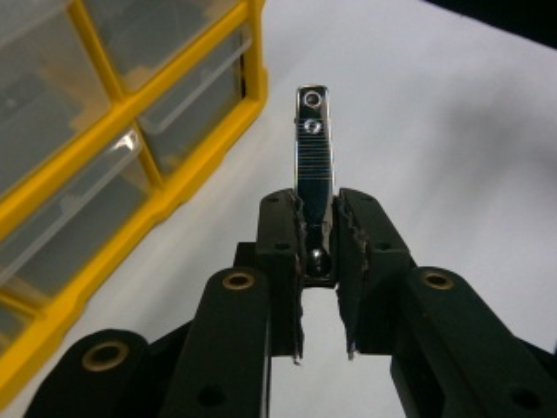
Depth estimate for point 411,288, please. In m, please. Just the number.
0.07

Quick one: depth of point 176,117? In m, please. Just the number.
0.28

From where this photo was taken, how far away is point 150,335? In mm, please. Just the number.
274

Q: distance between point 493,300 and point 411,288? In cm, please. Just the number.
27

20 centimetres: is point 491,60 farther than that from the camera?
Yes

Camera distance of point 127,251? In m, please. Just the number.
0.29

